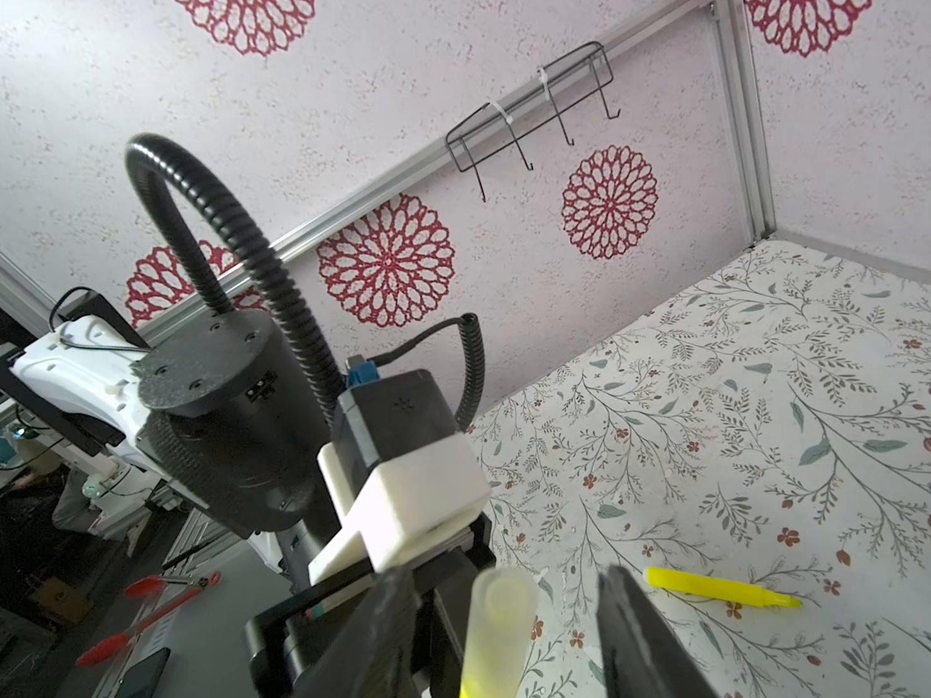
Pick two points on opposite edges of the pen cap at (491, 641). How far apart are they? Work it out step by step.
Real span ≈ 1.5 cm
Edges: (465, 638), (528, 646)
Span in the image = √((528 - 465)² + (646 - 638)²) = 64 px
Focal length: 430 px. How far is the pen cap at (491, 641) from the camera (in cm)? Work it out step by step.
Distance from the camera = focal length · real span / span in the image = 430 · 1.5 / 64 = 10.1 cm
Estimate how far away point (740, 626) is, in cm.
35.0
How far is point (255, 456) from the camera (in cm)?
16.9
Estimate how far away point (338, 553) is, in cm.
13.6
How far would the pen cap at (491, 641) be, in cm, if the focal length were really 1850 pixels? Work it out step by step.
Distance from the camera = focal length · real span / span in the image = 1850 · 1.5 / 64 = 43.4 cm
